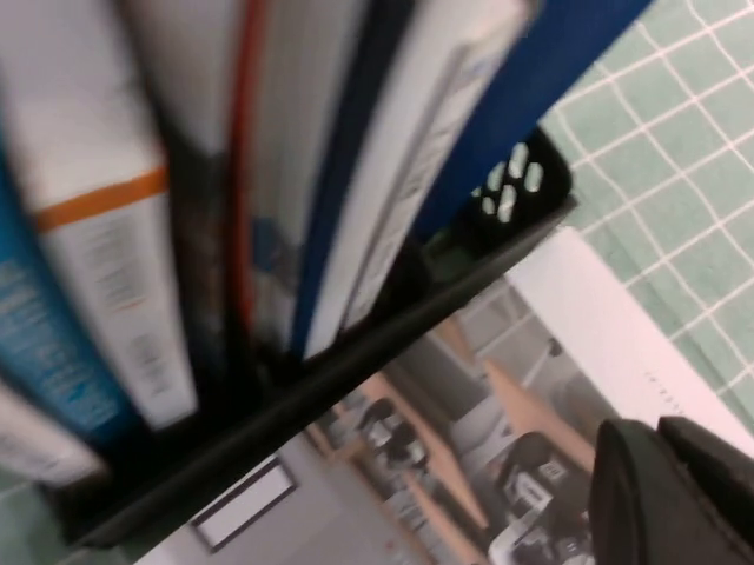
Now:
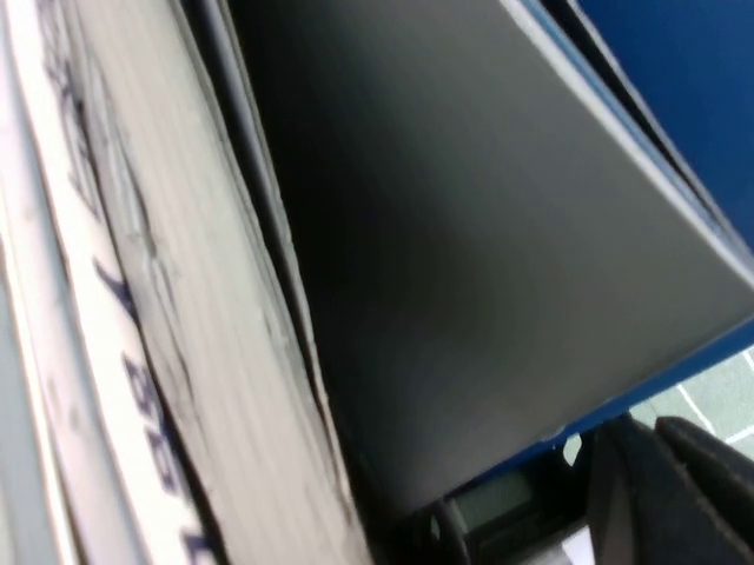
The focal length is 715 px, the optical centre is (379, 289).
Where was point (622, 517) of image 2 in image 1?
on the gripper
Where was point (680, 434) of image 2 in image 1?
on the gripper
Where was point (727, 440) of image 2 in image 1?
[629, 204]
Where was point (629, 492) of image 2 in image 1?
on the gripper
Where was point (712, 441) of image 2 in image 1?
on the gripper
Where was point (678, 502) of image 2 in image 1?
on the gripper
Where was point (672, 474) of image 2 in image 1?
on the gripper
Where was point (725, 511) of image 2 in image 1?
on the gripper
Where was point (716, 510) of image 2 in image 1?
on the gripper
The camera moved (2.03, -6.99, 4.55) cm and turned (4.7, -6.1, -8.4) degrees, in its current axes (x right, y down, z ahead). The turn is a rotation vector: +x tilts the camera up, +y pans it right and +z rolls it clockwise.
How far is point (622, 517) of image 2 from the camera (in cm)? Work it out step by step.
Same point in image 1: it moves with the camera, so can't triangulate
Depth ≈ 9.8 cm
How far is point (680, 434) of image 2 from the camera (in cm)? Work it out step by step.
Same point in image 1: it moves with the camera, so can't triangulate
Depth ≈ 10.6 cm
